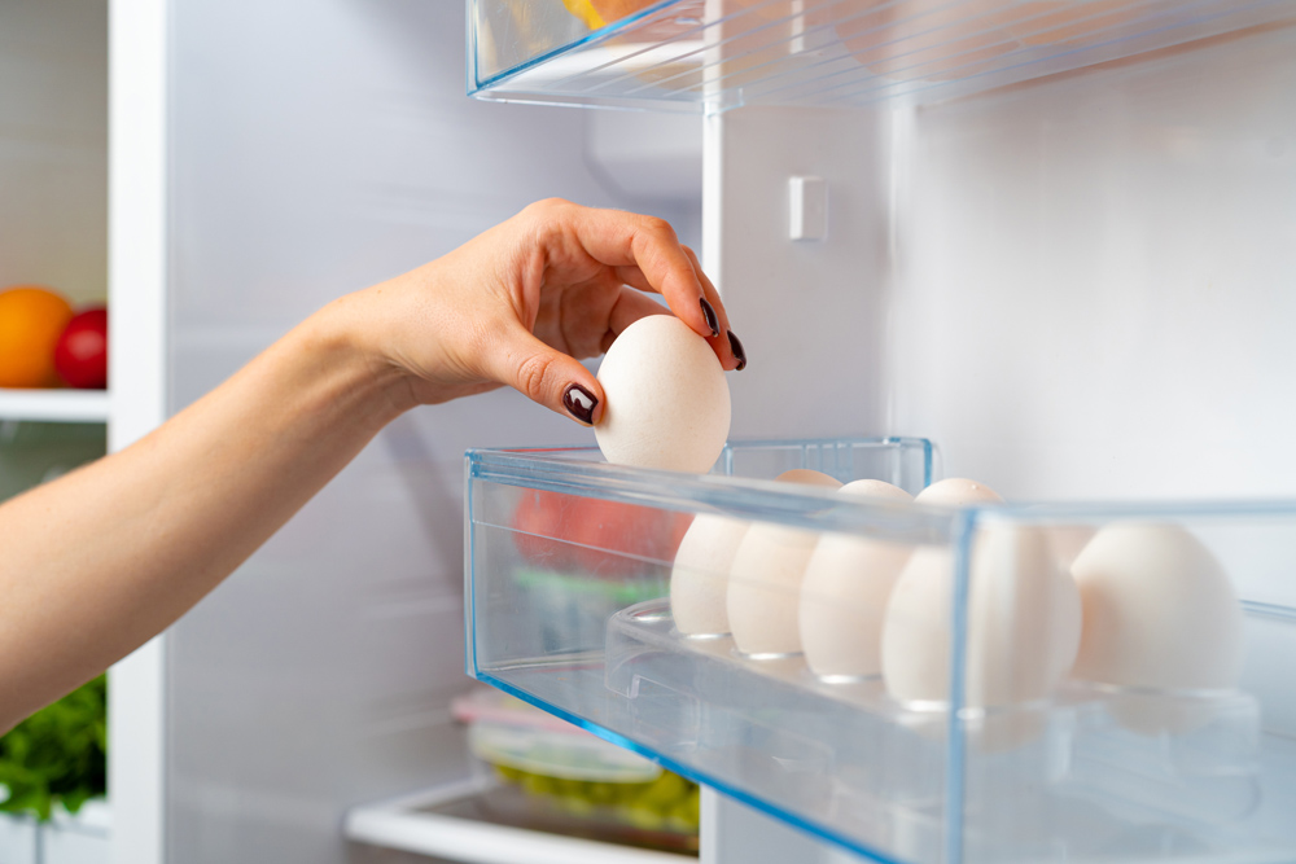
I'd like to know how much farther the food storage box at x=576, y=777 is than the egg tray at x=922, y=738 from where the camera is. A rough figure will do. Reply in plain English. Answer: Approximately 54 cm.
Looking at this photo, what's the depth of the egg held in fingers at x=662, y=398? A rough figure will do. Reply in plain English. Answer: The depth is 57 cm.
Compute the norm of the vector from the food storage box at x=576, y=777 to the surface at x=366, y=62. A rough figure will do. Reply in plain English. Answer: Estimated: 44 cm.
